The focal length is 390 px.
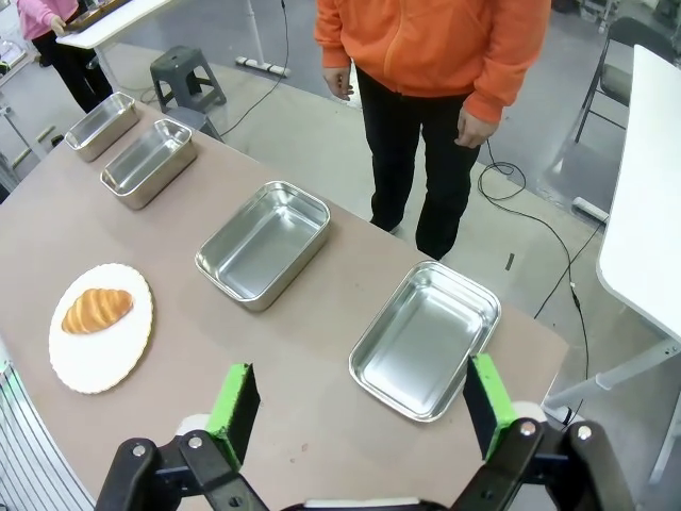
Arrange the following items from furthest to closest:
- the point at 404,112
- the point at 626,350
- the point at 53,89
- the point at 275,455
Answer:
1. the point at 53,89
2. the point at 626,350
3. the point at 404,112
4. the point at 275,455

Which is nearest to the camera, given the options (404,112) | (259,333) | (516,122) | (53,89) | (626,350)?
(259,333)

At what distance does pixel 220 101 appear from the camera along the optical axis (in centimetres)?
225.4

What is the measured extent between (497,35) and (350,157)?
136.8cm

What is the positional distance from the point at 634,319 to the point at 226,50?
318.6 centimetres

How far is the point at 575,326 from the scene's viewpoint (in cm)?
134.0

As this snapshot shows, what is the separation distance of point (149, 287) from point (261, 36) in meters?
2.821

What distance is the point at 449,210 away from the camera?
1.212 meters

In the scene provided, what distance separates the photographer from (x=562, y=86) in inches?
83.33

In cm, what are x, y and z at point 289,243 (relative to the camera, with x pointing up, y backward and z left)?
(3.2, -57.7, 7.6)

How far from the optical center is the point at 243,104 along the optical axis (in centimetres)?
222.9

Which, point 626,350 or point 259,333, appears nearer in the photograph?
point 259,333

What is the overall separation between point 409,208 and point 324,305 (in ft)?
4.125

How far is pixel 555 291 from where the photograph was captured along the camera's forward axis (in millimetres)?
1428

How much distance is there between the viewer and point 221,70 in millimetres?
2466

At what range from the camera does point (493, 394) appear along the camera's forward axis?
0.116m

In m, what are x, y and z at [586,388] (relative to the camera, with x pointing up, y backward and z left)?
(-0.351, -0.893, -0.700)

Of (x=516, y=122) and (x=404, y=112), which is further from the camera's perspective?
(x=516, y=122)

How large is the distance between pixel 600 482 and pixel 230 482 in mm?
95

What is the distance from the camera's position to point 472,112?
2.366 ft

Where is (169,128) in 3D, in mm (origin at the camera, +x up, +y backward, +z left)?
(275, -692, 345)

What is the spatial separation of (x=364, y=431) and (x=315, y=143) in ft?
5.821

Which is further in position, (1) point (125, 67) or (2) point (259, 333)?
(1) point (125, 67)
